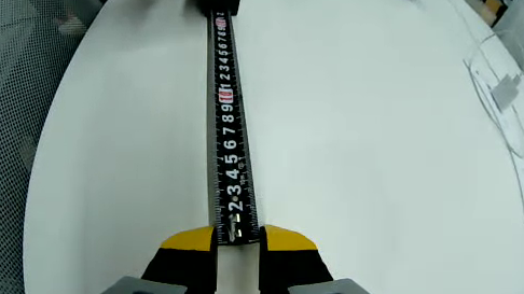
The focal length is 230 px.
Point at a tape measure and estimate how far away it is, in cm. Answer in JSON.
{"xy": [232, 190], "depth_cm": 12.9}
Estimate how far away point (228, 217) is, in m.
0.116
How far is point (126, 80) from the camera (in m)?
0.194
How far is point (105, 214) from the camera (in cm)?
12.8
